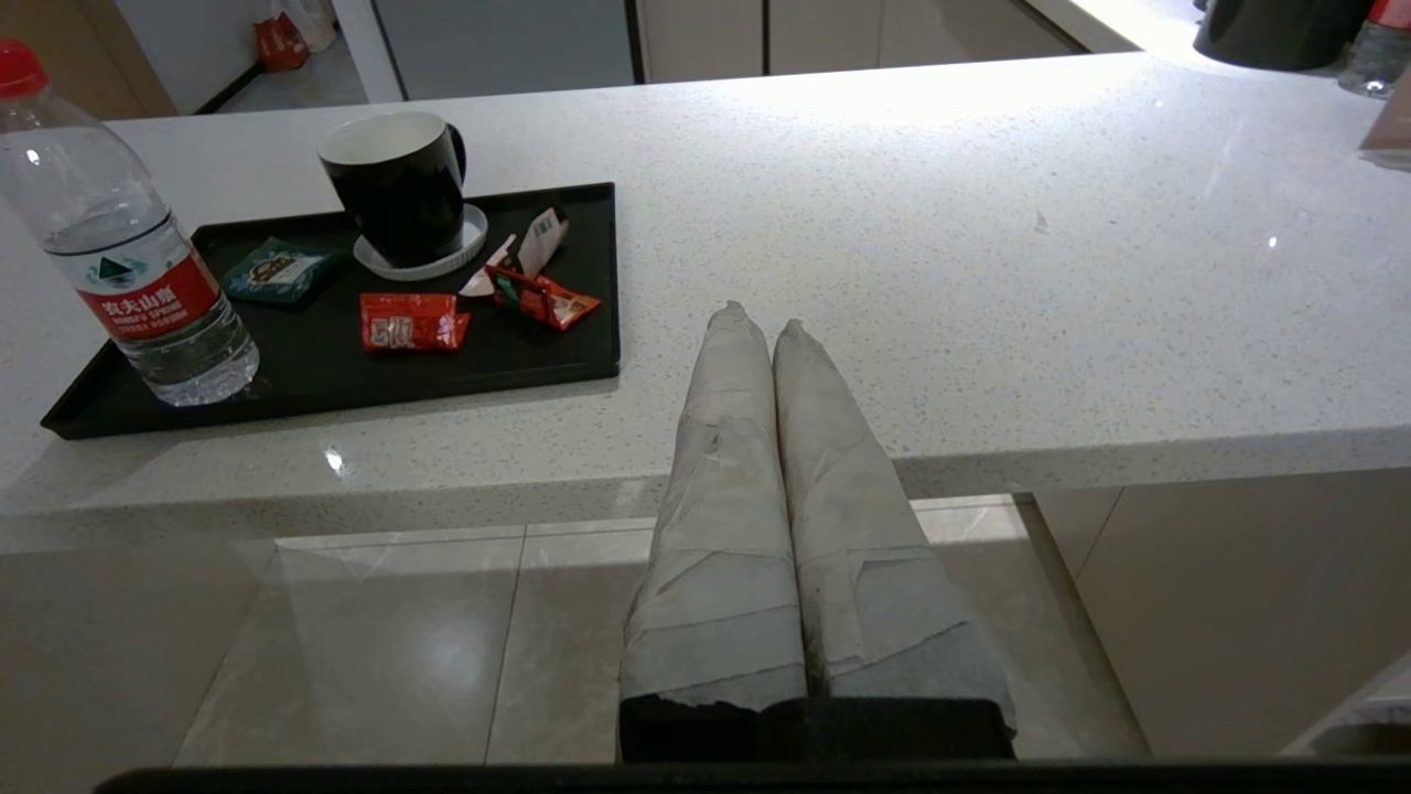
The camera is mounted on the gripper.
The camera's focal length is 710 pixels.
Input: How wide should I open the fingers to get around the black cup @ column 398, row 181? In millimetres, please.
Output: 86 mm.
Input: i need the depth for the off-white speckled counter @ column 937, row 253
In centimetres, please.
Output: 52.2 cm.
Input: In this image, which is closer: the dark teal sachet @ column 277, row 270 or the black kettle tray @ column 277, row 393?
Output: The black kettle tray.
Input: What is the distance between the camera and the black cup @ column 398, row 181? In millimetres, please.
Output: 489 mm.
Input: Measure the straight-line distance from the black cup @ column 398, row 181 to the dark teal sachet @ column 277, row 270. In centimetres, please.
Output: 12.3 cm.
